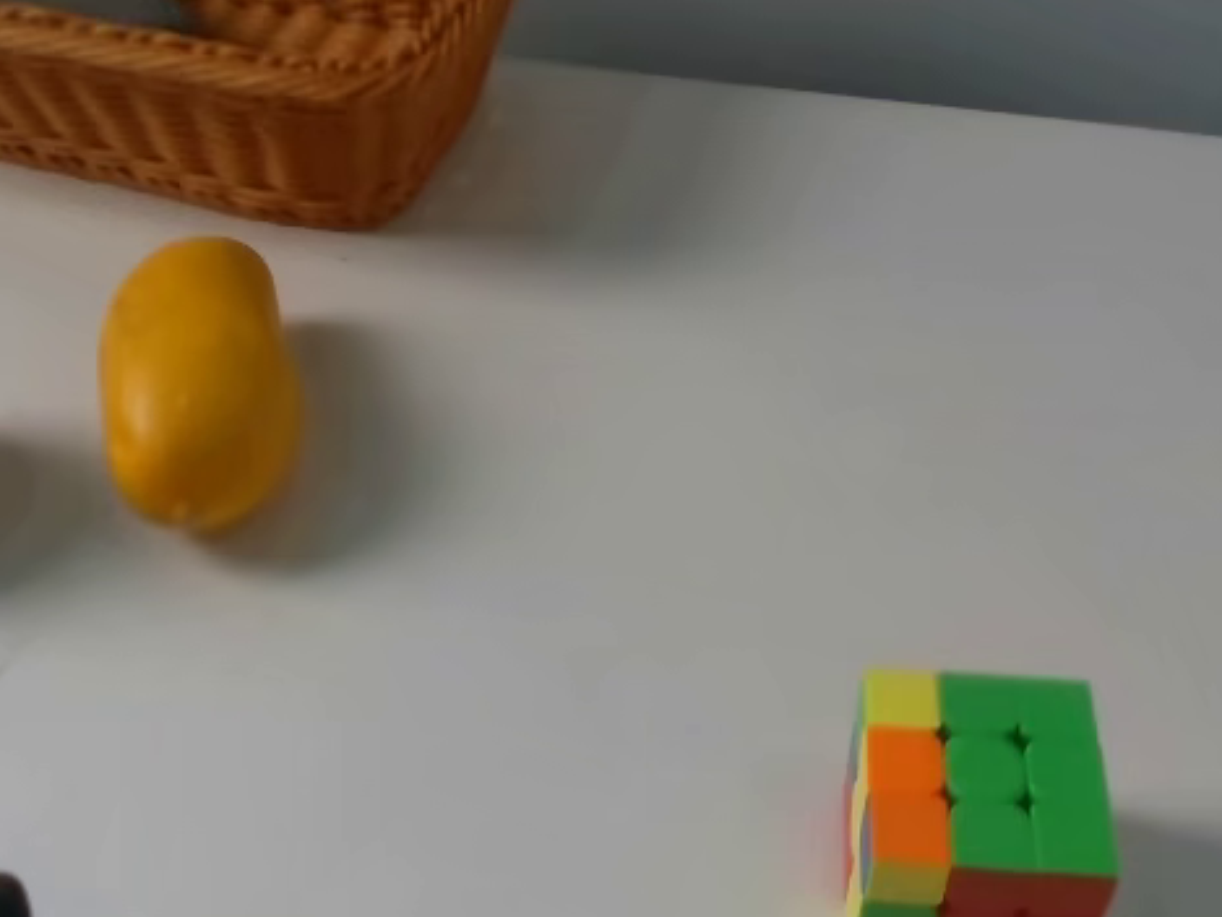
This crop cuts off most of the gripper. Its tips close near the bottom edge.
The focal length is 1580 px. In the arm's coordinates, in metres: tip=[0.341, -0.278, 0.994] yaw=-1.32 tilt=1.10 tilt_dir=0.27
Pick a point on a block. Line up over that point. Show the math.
Block: at (905, 759)
Going straight down, the gripper lands: below the picture
Error right in the picture ≈ 0.063 m
Error up in the picture ≈ 0.119 m
Picture right, in the arm's axes = (cos(yaw), sin(yaw)) = (cos(-1.32), sin(-1.32)) = (0.248, -0.969)
Picture up, in the arm's axes = (-sin(yaw), cos(yaw)) = (0.969, 0.248)
Move = error right × picture right + error up × picture up = 0.063 × (0.248, -0.969) + 0.119 × (0.969, 0.248) = (0.131, -0.032) m
Goal = tip + move = (0.341, -0.278) + (0.131, -0.032) = (0.472, -0.310) m
Length of the move = √(0.131² + (-0.032)²) = 0.135 m
Lined up before the move (within 0.02 m)? 0.135 ≥ 0.02, so no
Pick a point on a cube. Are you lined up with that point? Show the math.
Cube: at (980, 845)
Going straight down, the gripper lands: below the picture
Error right in the picture ≈ 0.075 m
Error up in the picture ≈ 0.100 m
Picture right, in the arm's axes = (cos(yaw), sin(yaw)) = (cos(-1.32), sin(-1.32)) = (0.248, -0.969)
Picture up, in the arm's axes = (-sin(yaw), cos(yaw)) = (0.969, 0.248)
Move = error right × picture right + error up × picture up = 0.075 × (0.248, -0.969) + 0.100 × (0.969, 0.248) = (0.115, -0.048) m
Goal = tip + move = (0.341, -0.278) + (0.115, -0.048) = (0.456, -0.326) m
Length of the move = √(0.115² + (-0.048)²) = 0.125 m
Lined up (within 0.02 m)? 0.125 ≥ 0.02, so no
